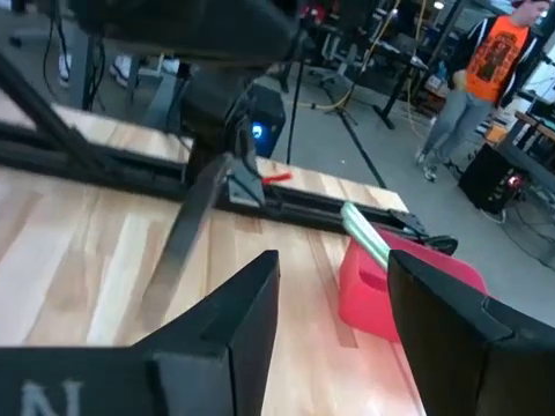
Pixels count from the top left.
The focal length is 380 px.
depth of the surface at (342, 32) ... 375.3cm
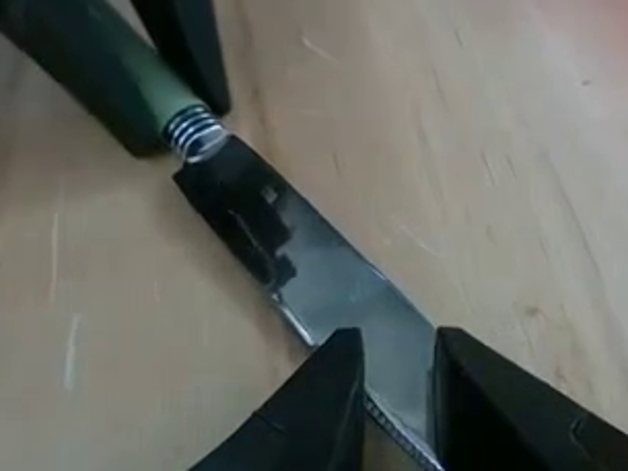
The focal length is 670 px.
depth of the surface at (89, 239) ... 11.7cm
